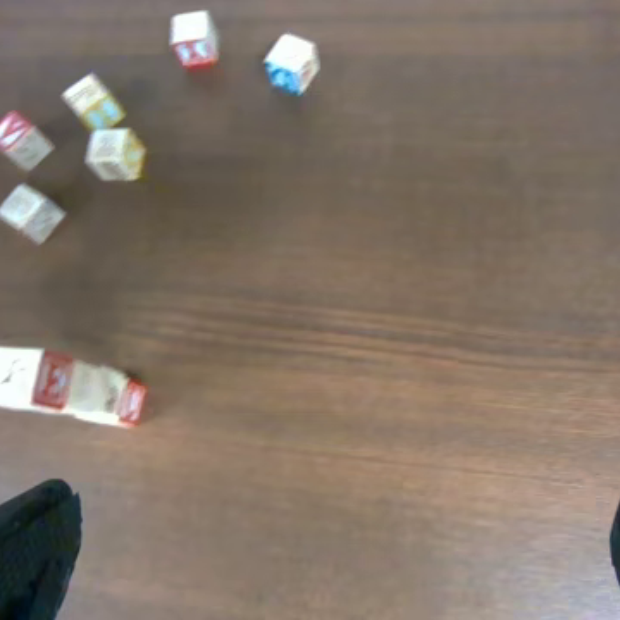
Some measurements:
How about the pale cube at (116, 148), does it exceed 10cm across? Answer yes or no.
No
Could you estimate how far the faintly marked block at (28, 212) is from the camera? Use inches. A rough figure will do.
Roughly 17in
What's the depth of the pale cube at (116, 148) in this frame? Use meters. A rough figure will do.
Roughly 0.44m
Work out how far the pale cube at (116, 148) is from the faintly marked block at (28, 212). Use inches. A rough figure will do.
Roughly 3in
